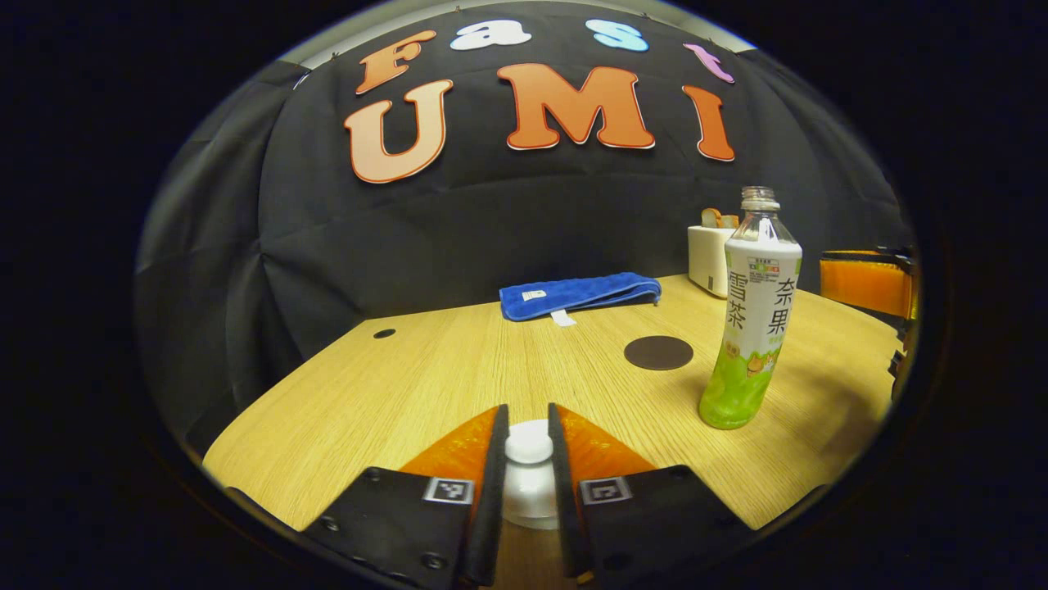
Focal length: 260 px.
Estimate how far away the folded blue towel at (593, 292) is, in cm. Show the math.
Physical size ≈ 34.3 cm
Edges: (502, 305), (658, 283)
Size in the image = √((658 − 502)² + (305 − 283)²) = 158 px
Distance = focal length × physical size ÷ size in the image = 260 × 34.3 ÷ 158 = 56.4 cm
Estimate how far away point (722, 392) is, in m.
0.15
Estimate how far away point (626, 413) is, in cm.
22.2
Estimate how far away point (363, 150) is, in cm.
46.8
